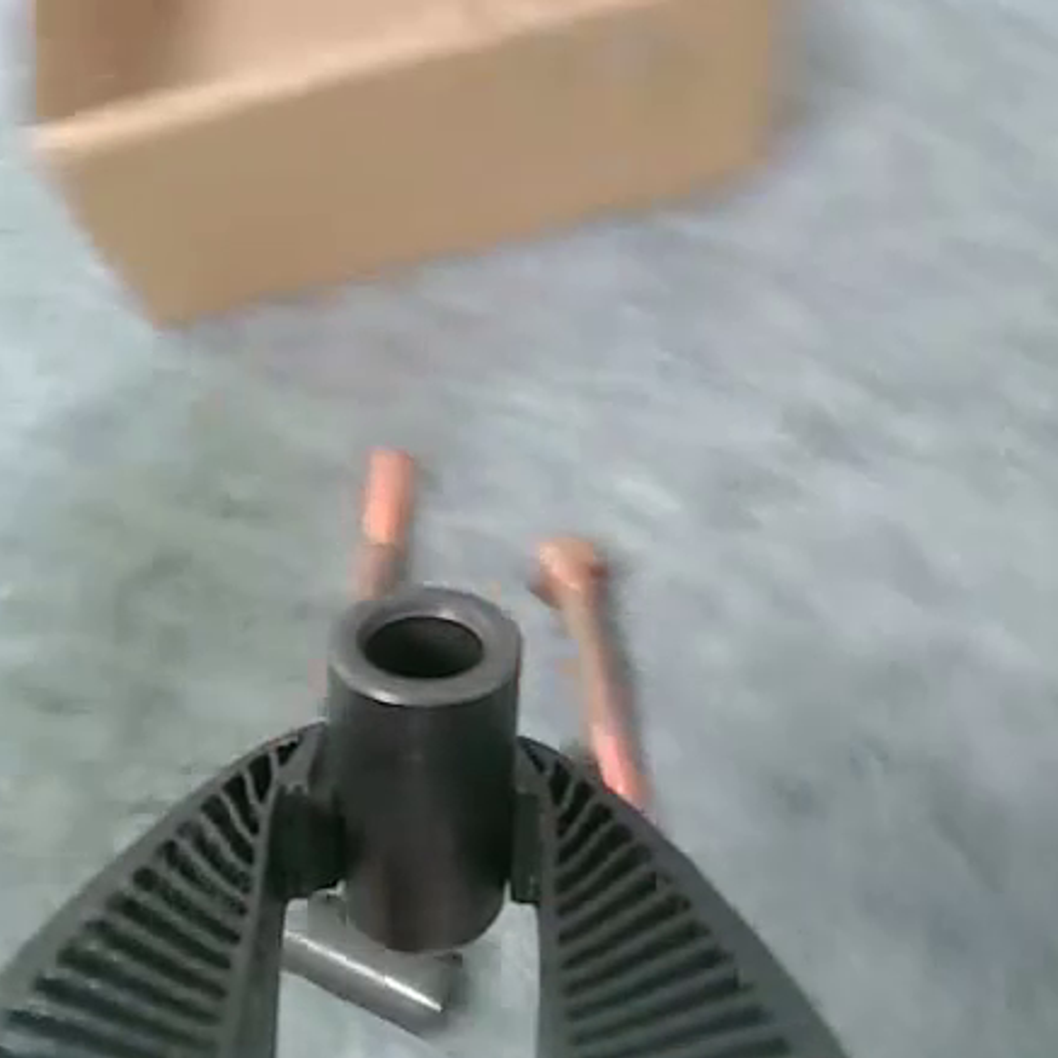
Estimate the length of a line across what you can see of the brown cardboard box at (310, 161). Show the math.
Real size ≈ 18.4 cm
Endpoints: (47, 161), (749, 161)
Apparent size = 749 - 47 = 702 px
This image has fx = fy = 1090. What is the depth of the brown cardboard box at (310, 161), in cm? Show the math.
Depth = focal length * real size / apparent size = 1090 * 18.4 / 702 = 28.6 cm
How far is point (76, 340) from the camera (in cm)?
33.3
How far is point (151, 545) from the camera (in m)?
0.294
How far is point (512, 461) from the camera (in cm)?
28.6
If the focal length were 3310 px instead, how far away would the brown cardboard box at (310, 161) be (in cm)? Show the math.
Depth = focal length * real size / apparent size = 3310 * 18.4 / 702 = 86.8 cm
